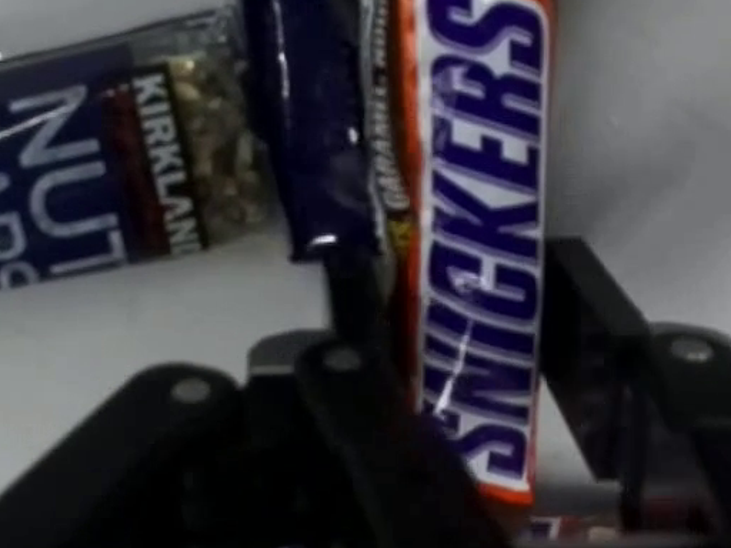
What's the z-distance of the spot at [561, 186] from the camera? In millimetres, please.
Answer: 181 mm or so.
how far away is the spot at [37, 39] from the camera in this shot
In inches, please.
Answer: It's 6.5 in away.
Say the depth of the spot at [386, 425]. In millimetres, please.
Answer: The spot at [386, 425] sits about 108 mm away.
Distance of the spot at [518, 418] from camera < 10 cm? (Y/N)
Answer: N
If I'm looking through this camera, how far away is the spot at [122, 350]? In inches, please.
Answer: Approximately 7.3 in.
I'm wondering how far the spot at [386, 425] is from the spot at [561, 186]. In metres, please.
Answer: They're about 0.084 m apart.
